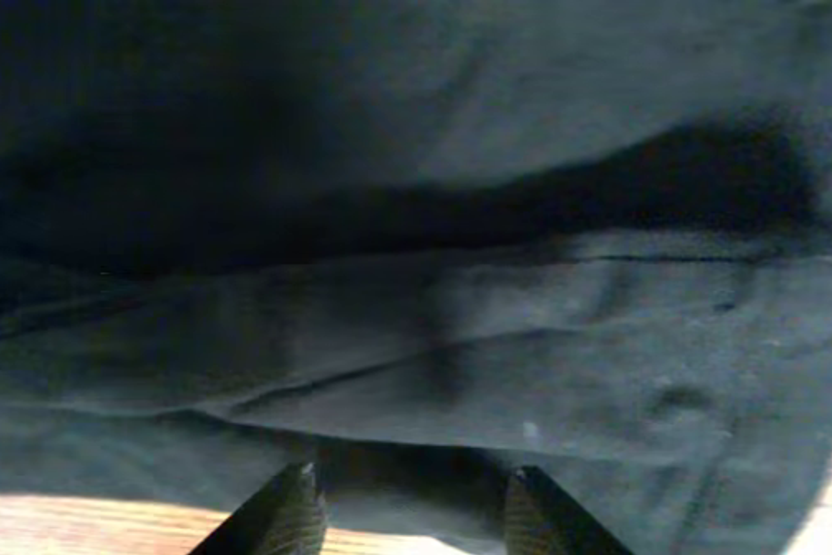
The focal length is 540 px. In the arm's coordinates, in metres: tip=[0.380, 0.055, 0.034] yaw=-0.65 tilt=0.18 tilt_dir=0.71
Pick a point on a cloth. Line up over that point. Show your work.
Cloth: pixel (430, 241)
Where the gripper would land: (406, 391)
Error right in the picture ≈ 0.006 m
Error up in the picture ≈ 0.037 m
Picture right, in the arm's axes = (cos(yaw), sin(yaw)) = (cos(-0.65), sin(-0.65)) = (0.796, -0.605)
Picture up, in the arm's axes = (-sin(yaw), cos(yaw)) = (0.605, 0.796)
Move = error right * picture right + error up * picture up = 0.006 * (0.796, -0.605) + 0.037 * (0.605, 0.796) = (0.027, 0.026) m
Goal = tip + move = (0.380, 0.055) + (0.027, 0.026) = (0.407, 0.081) m
Distance to move = sqrt(0.027^2 + 0.026^2) = 0.037 m
Lined up already (within 0.02 m)? 0.037 >= 0.02, so no
